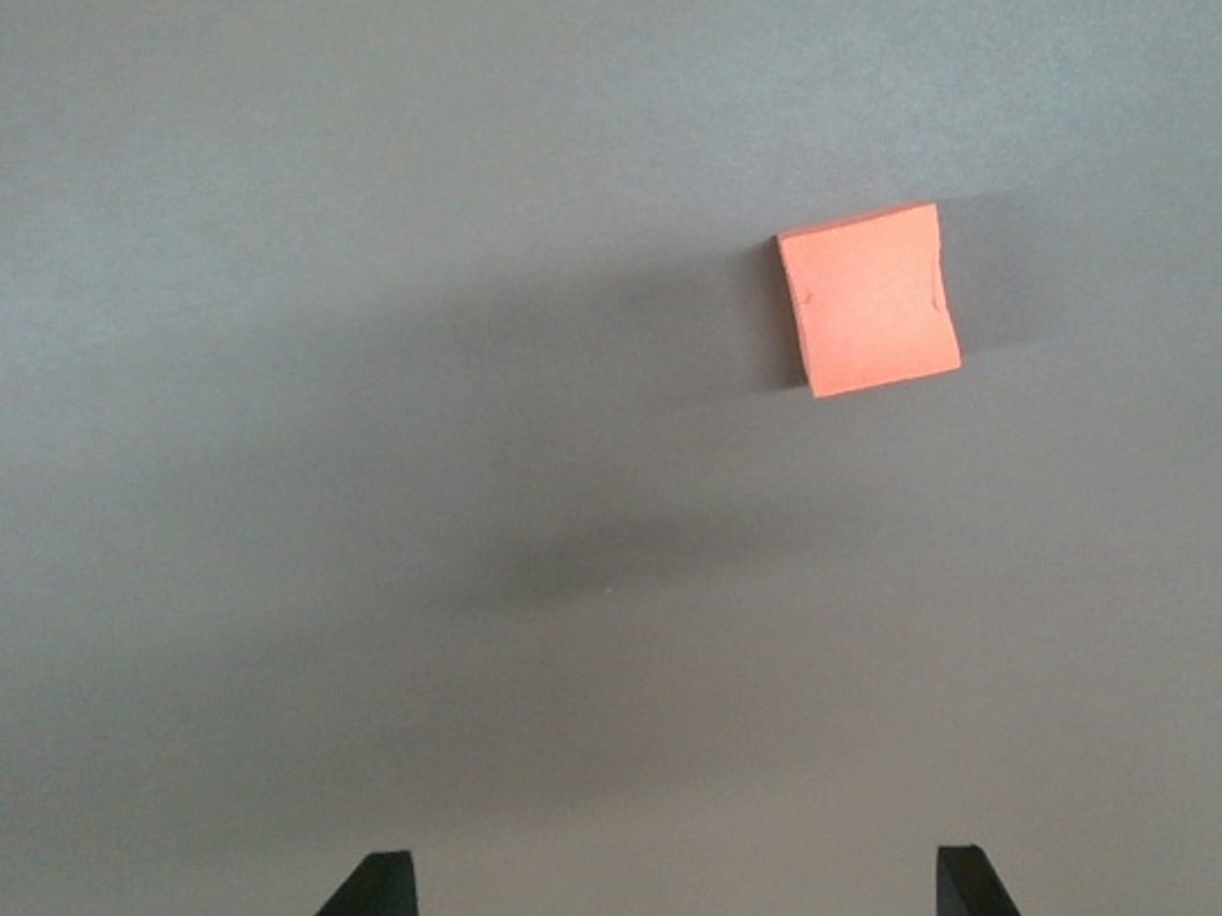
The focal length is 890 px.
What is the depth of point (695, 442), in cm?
41.8
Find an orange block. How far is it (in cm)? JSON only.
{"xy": [864, 275], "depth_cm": 34.9}
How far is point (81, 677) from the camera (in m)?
0.477
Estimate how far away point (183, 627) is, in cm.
46.3
